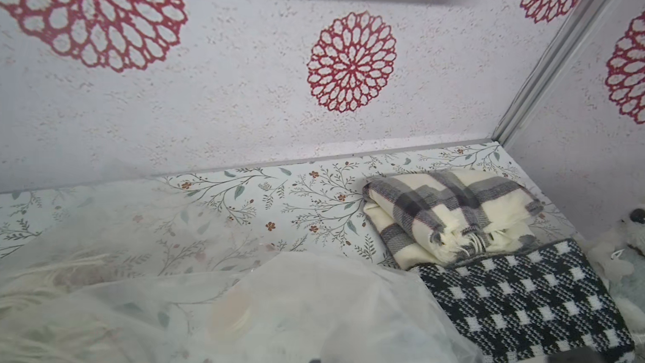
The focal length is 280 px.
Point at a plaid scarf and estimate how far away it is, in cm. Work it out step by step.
Position in the image: (445, 218)
Edge pixels: (373, 224), (541, 209)
Span in the image = √((541 - 373)² + (224 - 209)²) = 169 px
Real span ≈ 27.5 cm
Depth = focal length × real span / span in the image = 280 × 27.5 / 169 = 45.6 cm
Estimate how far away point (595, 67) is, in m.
0.56
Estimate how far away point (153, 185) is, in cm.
48.8
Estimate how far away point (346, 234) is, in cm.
48.0
